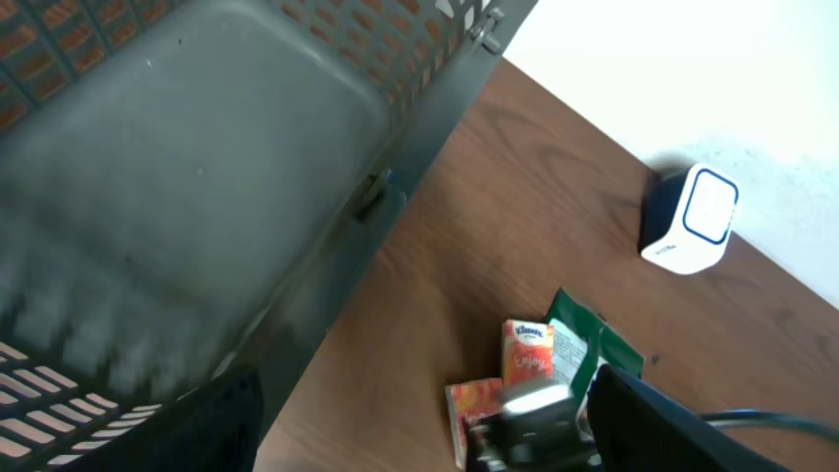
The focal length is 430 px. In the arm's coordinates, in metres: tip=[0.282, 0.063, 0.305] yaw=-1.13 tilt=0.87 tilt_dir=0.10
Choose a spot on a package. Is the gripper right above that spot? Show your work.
Package: at (528, 336)
Going straight down, the gripper lands at: (290, 390)
Error right in the picture ≈ 0.227 m
Error up in the picture ≈ 0.055 m
Picture right, in the arm's axes = (cos(yaw), sin(yaw)) = (cos(-1.13), sin(-1.13)) = (0.427, -0.904)
Picture up, in the arm's axes = (-sin(yaw), cos(yaw)) = (0.904, 0.427)
Move = error right × picture right + error up × picture up = 0.227 × (0.427, -0.904) + 0.055 × (0.904, 0.427) = (0.147, -0.182) m
Goal = tip + move = (0.282, 0.063) + (0.147, -0.182) = (0.429, -0.119) m
Distance to move = √(0.147² + (-0.182)²) = 0.234 m
Lined up (within 0.02 m)? 0.234 ≥ 0.02, so no
